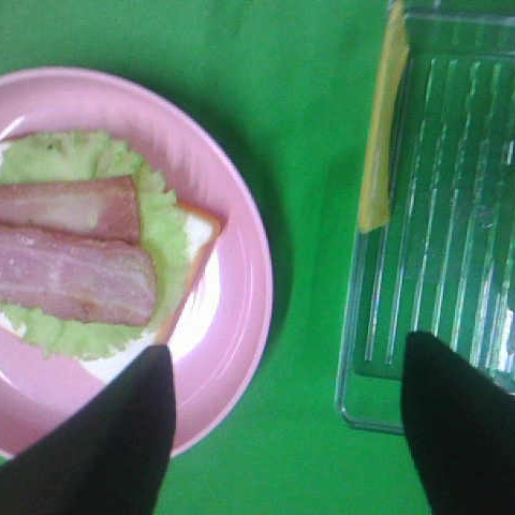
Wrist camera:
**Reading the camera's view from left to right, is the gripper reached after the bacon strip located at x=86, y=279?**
Yes

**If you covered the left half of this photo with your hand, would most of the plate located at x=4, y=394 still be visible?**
No

